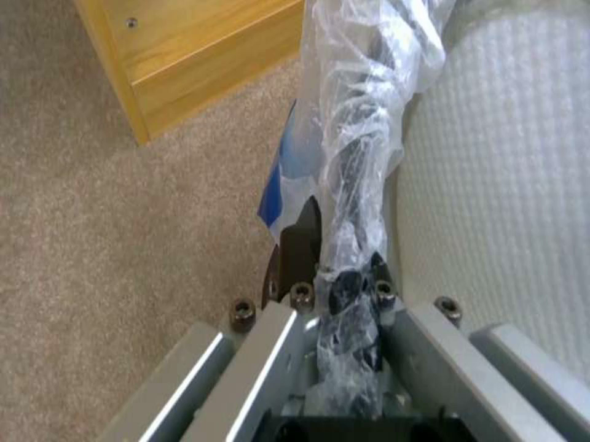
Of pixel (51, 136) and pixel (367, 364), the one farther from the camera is pixel (51, 136).
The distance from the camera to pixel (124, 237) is 39.8 cm.
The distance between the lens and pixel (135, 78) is 36.6 cm.
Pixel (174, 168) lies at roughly 43.9 cm from the camera.
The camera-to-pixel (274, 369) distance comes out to 7.8 cm.
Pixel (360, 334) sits 10.2 cm from the camera.
